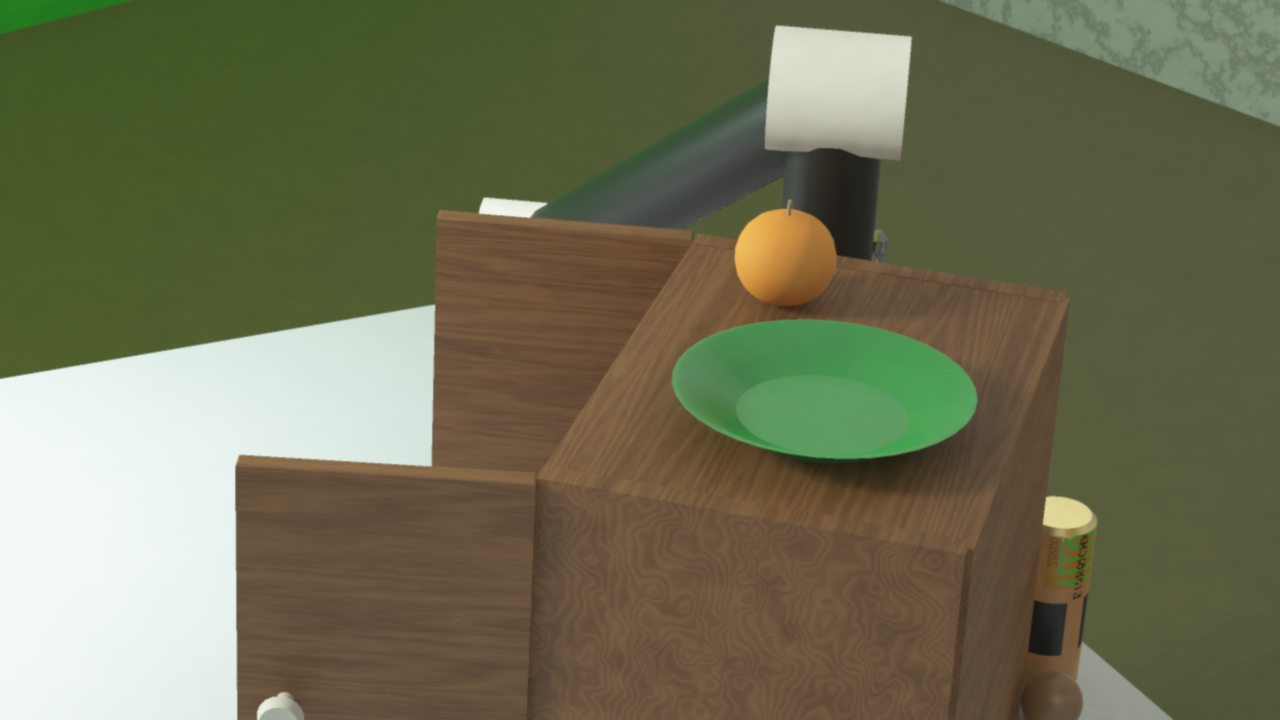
From this vantage point, how far off is the ball @ (1052, 697)?
Answer:
2.20m
Of the plate @ (824, 390) and the point at (1242, 639), which is a longer way from the camera?
Answer:
the point at (1242, 639)
Camera distance of the point at (1024, 605)?
Answer:
2.16m
Is it the case that the point at (44, 599) lies farther from the camera than the point at (208, 123)? Reply YES or NO.
Answer:
NO
